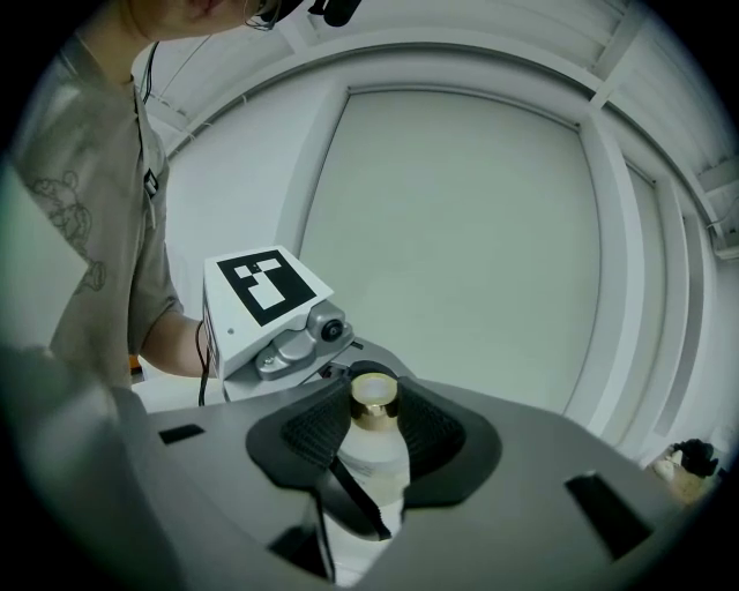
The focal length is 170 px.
Please report the distance between the lens and the spot at pixel (470, 174).
1. 42.7 inches
2. 24.7 inches
Answer:
2
Looking at this photo, what's the depth of the spot at pixel (448, 364)?
1. 13.0 inches
2. 26.3 inches
3. 53.5 inches
Answer:
2
Seen from the camera, which is farther off, the spot at pixel (400, 161) or the spot at pixel (515, 323)?
1. the spot at pixel (400, 161)
2. the spot at pixel (515, 323)
Answer:
1
how far apart the spot at pixel (483, 188) and the spot at pixel (400, 161)
1. 15.7 inches
2. 5.2 inches
3. 27.3 inches
4. 9.0 inches
Answer:
1
How far away does the spot at pixel (512, 254) sit from the point where this was shot?
1. 23.7 inches
2. 111.3 inches
3. 51.4 inches
4. 241.0 inches
Answer:
1
